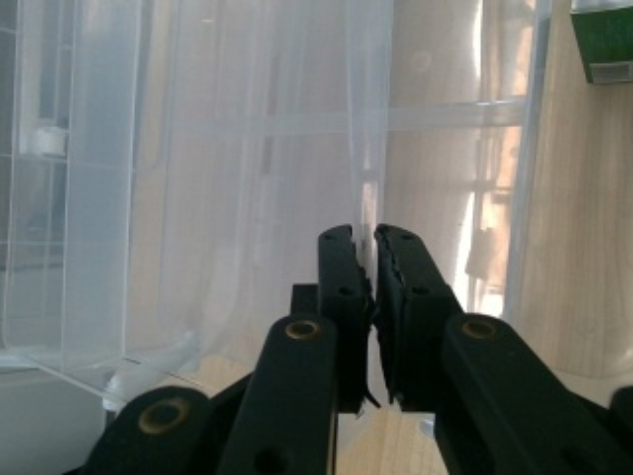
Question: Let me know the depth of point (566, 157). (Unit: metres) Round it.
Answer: about 0.25 m

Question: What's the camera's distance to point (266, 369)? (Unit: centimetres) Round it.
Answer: about 6 cm

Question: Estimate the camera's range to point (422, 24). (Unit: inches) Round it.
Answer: about 12 in

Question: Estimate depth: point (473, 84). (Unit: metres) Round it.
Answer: about 0.28 m

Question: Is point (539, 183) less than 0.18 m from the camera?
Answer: nope

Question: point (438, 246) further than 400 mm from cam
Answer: nope

